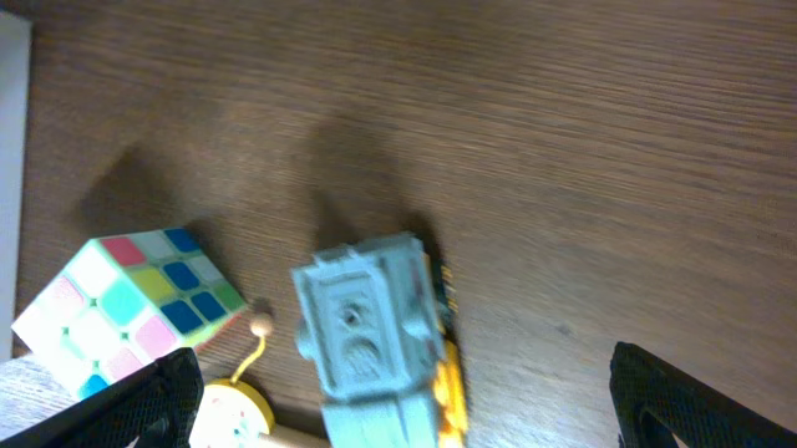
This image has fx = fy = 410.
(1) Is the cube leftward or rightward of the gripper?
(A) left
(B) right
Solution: A
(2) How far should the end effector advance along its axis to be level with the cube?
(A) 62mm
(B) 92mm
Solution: A
